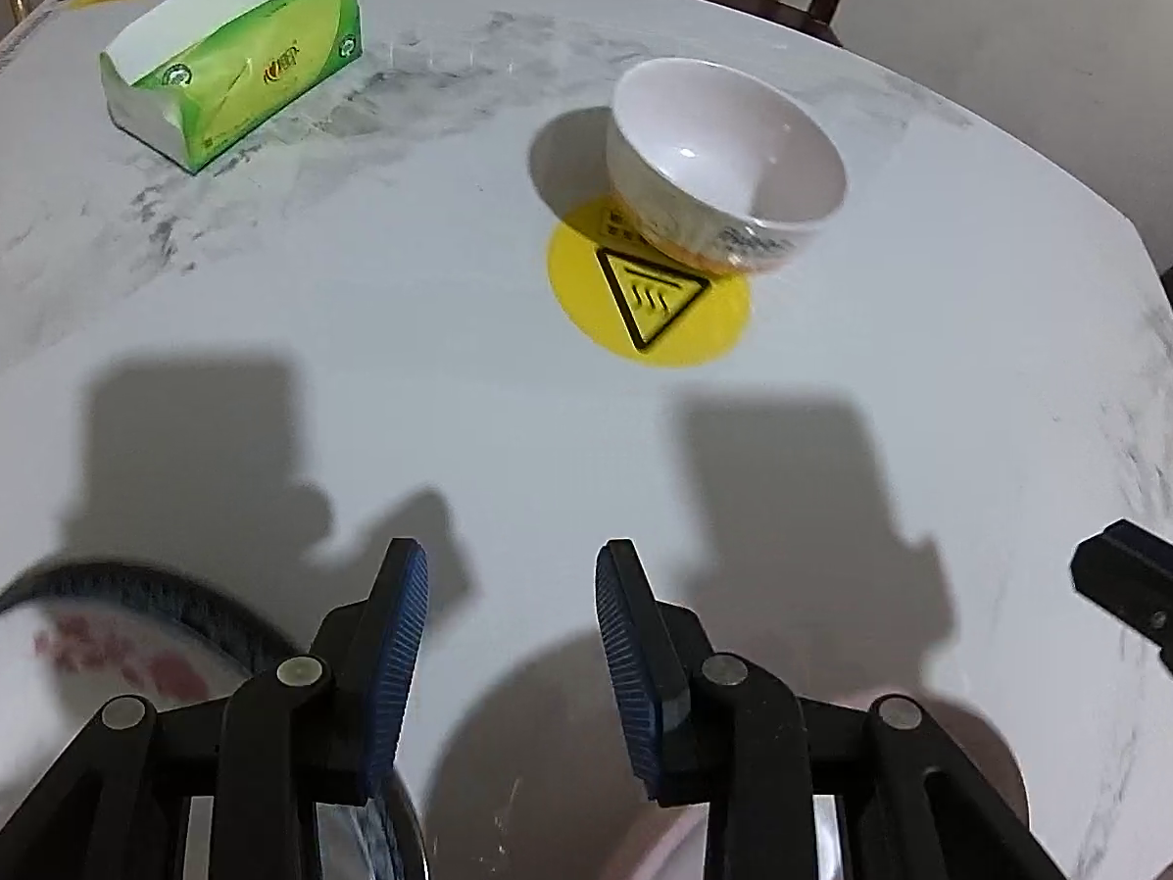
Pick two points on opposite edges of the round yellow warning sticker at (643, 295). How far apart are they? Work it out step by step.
True size ~ 9.6 cm
Edge pixels: (551, 239), (731, 348)
Size in pixels = sqrt((731 - 551)**2 + (348 - 239)**2) = 210 px
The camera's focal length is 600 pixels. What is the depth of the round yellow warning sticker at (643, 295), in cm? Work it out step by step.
Depth = focal length * true size / size in pixels = 600 * 9.6 / 210 = 27.4 cm
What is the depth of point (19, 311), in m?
0.230
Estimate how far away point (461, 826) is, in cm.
16.7
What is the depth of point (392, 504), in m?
0.213
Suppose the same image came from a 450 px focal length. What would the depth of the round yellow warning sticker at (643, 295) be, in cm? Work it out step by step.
Depth = focal length * true size / size in pixels = 450 * 9.6 / 210 = 20.6 cm
